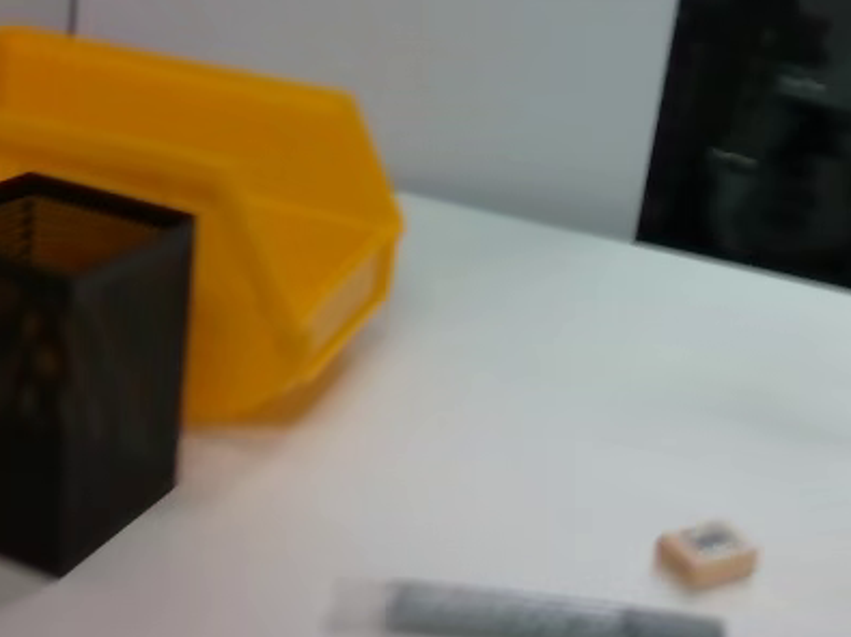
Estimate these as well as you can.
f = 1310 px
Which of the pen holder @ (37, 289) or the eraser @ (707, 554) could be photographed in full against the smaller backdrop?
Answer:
The eraser.
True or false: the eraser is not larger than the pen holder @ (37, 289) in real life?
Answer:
True.
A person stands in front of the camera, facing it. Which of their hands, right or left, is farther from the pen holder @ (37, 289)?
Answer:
Left.
